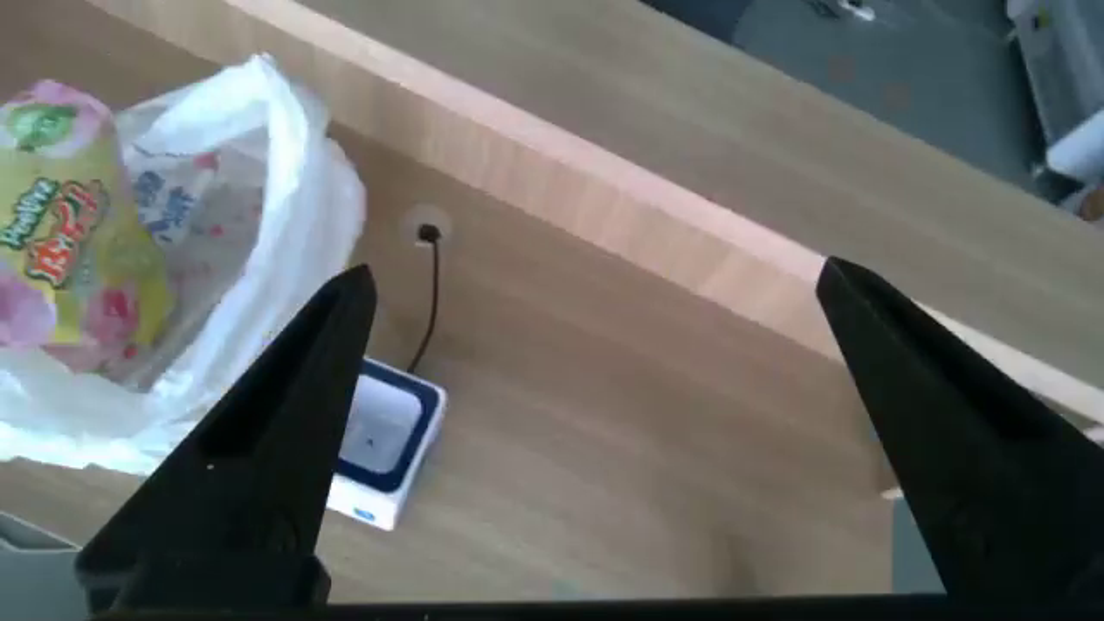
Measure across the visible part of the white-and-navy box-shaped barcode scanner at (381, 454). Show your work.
Physical size ~ 12.2 cm
Edges: (359, 520), (408, 374)
Size in the image = sqrt((408 - 359)**2 + (520 - 374)**2) = 154 px
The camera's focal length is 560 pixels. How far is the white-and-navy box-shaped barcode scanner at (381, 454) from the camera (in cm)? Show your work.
Distance from the camera = focal length * physical size / size in the image = 560 * 12.2 / 154 = 44.4 cm
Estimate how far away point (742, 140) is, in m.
0.415
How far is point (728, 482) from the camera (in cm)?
56.6
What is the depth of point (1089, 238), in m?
0.502
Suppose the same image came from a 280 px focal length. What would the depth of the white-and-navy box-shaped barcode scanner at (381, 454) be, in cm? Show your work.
Distance from the camera = focal length * physical size / size in the image = 280 * 12.2 / 154 = 22.2 cm
